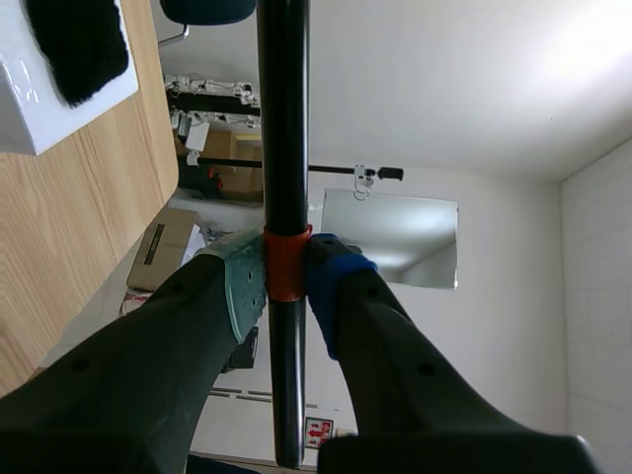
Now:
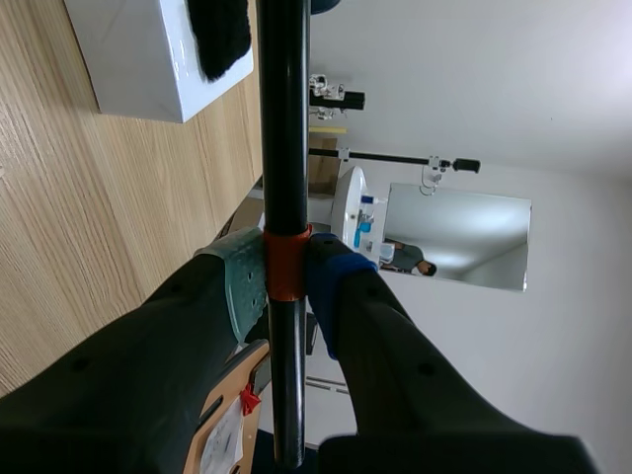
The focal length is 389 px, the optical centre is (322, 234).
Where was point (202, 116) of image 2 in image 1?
[88, 135]
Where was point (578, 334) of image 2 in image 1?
[505, 325]
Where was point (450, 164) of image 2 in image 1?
[375, 173]
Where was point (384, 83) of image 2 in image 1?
[312, 91]
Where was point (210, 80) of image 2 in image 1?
[72, 105]
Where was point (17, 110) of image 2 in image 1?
out of view
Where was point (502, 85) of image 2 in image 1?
[424, 93]
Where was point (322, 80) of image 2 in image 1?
[248, 88]
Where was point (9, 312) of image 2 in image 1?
out of view
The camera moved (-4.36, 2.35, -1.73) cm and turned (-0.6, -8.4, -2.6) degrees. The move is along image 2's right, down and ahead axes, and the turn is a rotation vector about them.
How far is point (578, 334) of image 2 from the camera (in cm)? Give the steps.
Same point in image 1: (505, 325)
Lens distortion: small
Without the rotation = (505, 325) rotated by (0.6, 8.4, 2.6) degrees = (575, 339)
Shift in y = 339 - 334 = 5 px, too small to triangulate
Depth ~ 231.8 cm
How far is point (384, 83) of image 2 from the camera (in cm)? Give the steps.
Same point in image 1: (312, 91)
Lens distortion: small
Without the rotation = (312, 91) rotated by (0.6, 8.4, 2.6) degrees = (376, 86)
Shift in x = 376 - 384 = -8 px, too small to triangulate
Depth ~ 197.9 cm
